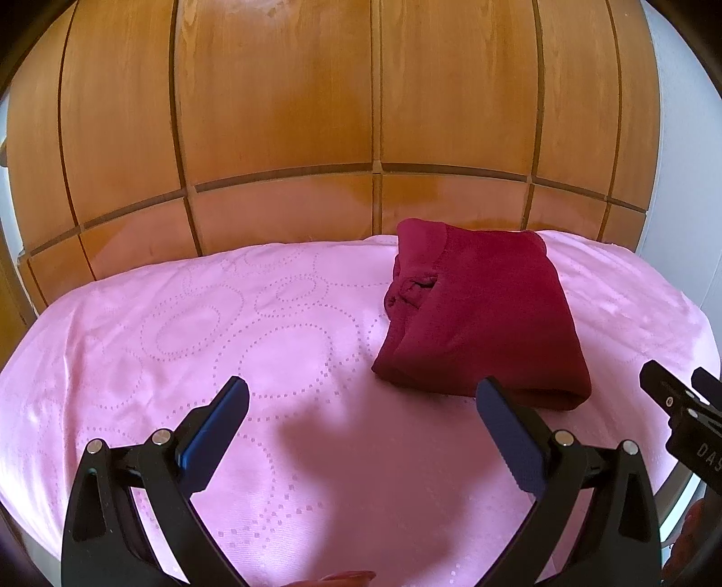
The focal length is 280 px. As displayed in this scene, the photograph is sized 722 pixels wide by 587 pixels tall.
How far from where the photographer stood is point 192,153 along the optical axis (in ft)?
1.35

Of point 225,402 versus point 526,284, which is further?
point 526,284

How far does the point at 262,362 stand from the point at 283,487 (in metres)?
0.14

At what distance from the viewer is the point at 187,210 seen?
479mm

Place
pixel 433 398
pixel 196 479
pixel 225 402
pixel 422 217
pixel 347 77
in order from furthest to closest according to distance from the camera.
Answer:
pixel 422 217 > pixel 347 77 > pixel 433 398 > pixel 225 402 > pixel 196 479

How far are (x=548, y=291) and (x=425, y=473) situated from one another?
243mm

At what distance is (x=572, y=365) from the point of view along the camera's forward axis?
20.4 cm

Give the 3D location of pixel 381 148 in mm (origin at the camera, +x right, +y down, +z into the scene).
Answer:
(46, -289, 465)

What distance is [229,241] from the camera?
1.771 feet

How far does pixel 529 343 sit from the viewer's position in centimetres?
22.8

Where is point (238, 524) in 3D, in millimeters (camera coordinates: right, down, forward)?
(-88, 165, 143)

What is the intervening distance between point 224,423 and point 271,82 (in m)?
0.52

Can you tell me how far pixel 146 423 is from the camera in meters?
0.20

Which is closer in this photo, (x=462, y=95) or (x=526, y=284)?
(x=526, y=284)

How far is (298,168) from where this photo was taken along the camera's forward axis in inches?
18.57

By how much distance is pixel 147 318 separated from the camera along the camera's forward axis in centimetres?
33.6

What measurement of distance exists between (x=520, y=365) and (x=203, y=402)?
0.30m

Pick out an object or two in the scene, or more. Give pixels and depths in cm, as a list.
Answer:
- glossy orange-brown wooden panelled headboard [280, 112]: 39.9 cm
- dark red soft-knit folded garment [483, 315]: 25.1 cm
